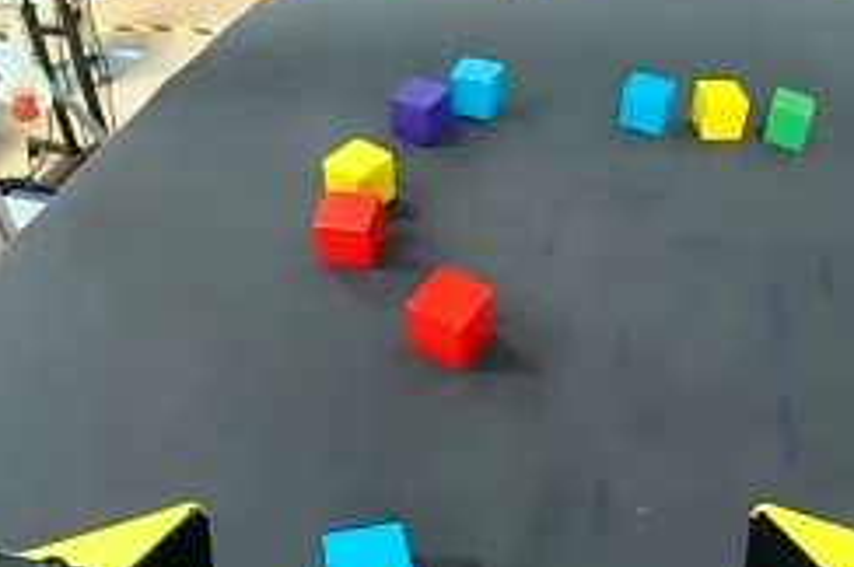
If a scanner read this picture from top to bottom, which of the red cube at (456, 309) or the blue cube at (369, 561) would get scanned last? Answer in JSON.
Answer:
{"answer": "the blue cube"}
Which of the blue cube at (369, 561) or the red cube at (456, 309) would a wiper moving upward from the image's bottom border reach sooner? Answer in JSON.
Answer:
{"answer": "the blue cube"}
